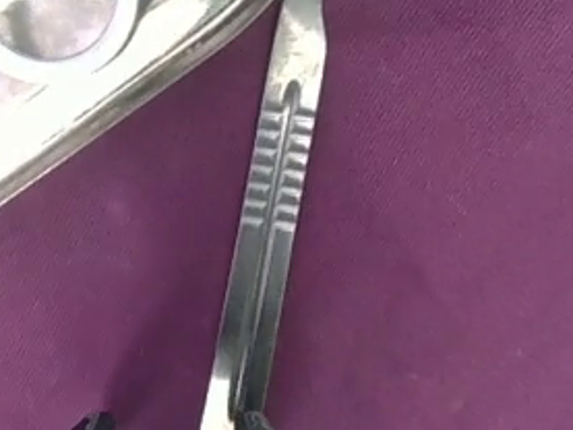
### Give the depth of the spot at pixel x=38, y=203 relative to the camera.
13.2 cm.

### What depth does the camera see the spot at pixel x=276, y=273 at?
14.0 cm.

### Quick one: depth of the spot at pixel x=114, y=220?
13.4 cm.

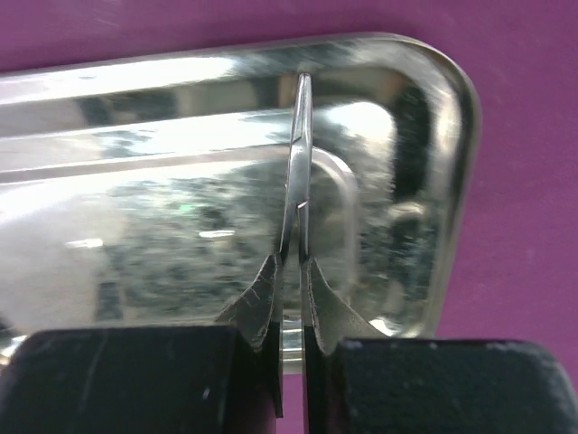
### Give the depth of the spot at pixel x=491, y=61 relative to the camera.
11.1 cm.

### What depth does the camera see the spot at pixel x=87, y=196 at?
14.4 cm.

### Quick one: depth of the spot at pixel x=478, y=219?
14.9 cm.

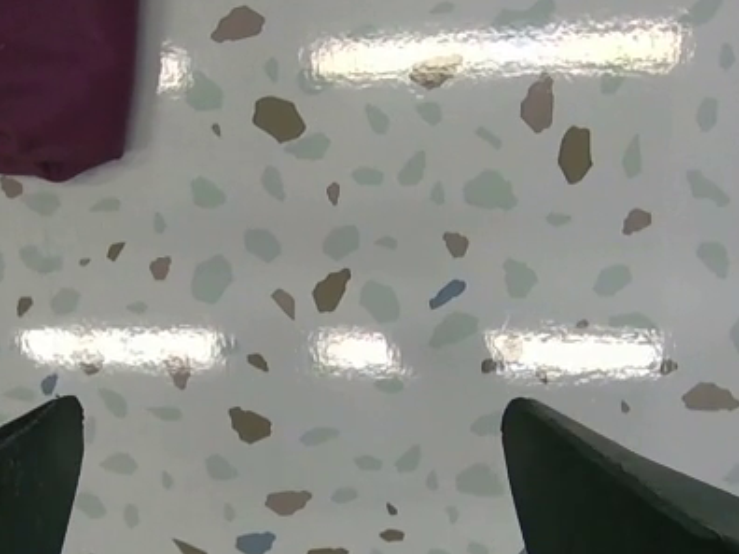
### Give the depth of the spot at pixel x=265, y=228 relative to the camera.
29.5 cm.

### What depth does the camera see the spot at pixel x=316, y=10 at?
28.0 cm.

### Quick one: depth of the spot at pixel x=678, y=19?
27.4 cm.

